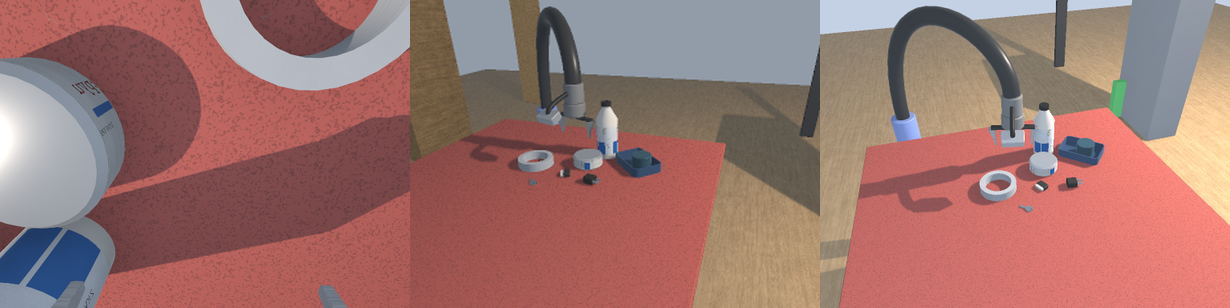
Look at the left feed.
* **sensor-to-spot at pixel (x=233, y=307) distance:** 20.4 centimeters
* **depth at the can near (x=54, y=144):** 10.8 centimeters
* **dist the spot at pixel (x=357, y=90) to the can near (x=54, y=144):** 15.5 centimeters
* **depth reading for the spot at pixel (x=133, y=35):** 12.2 centimeters
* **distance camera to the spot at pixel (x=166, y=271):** 18.8 centimeters
